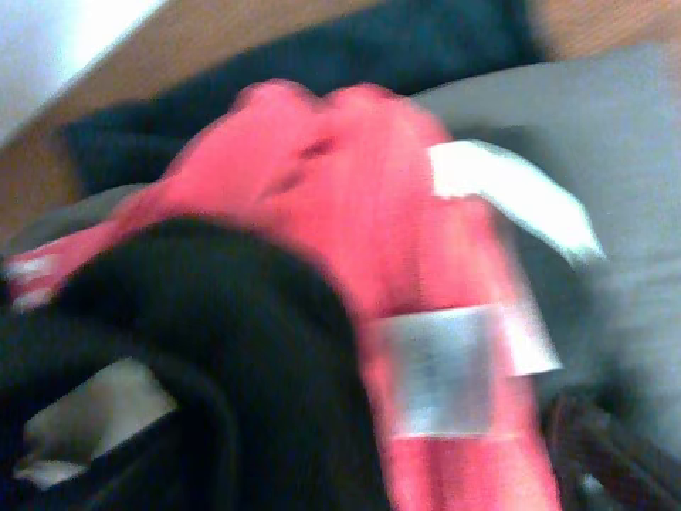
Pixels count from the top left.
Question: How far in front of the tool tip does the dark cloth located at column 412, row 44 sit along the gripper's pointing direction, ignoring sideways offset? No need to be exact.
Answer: 6 in

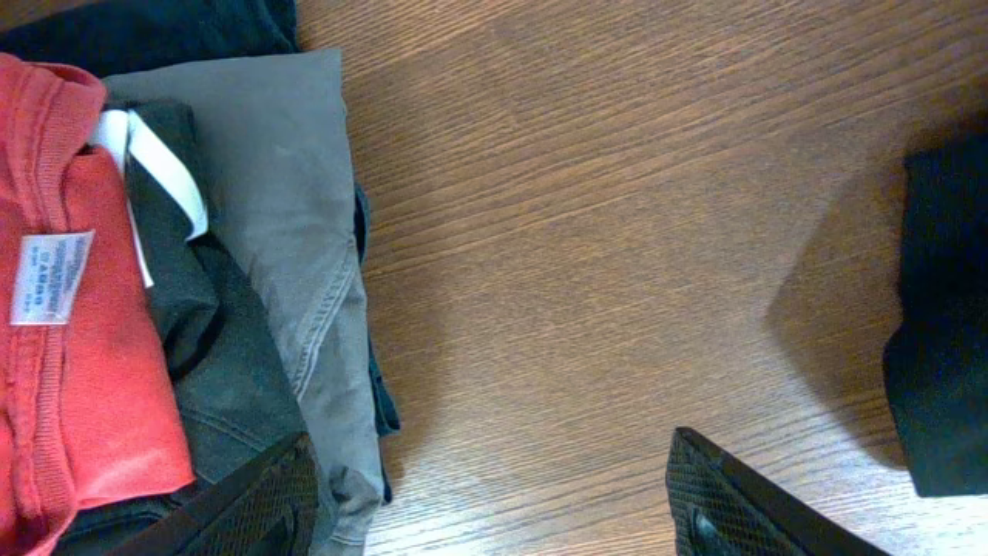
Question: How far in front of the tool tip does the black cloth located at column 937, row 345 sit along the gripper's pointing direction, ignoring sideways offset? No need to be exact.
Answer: 4 in

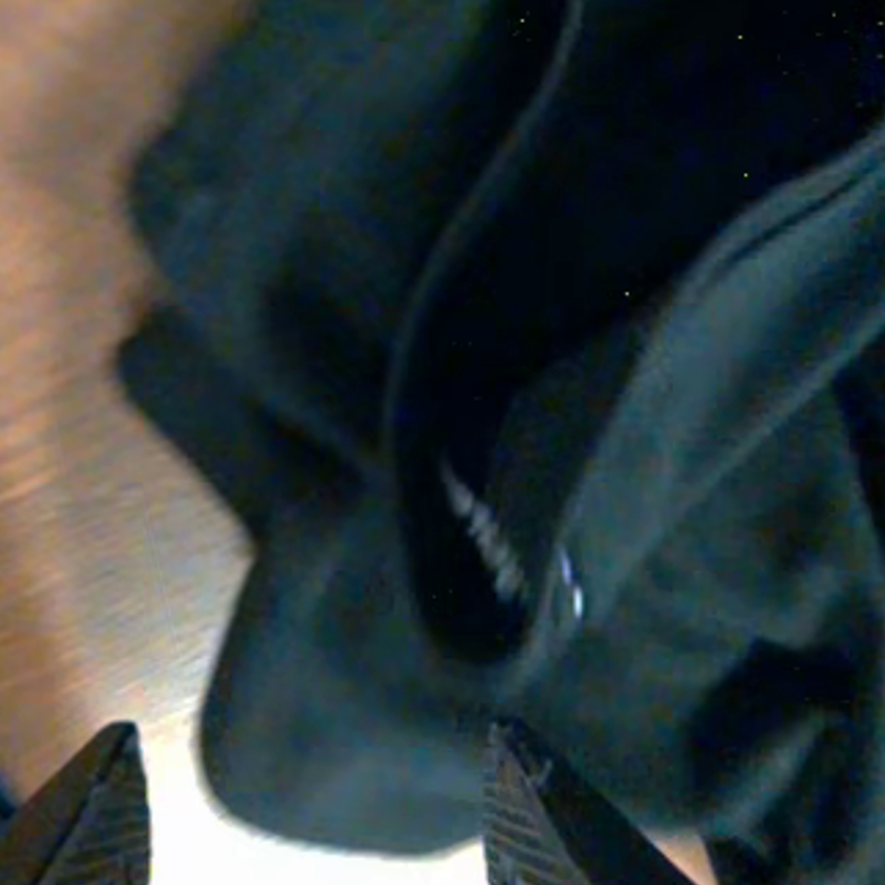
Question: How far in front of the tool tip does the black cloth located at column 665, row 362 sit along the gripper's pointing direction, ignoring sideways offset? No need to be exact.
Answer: 2 in

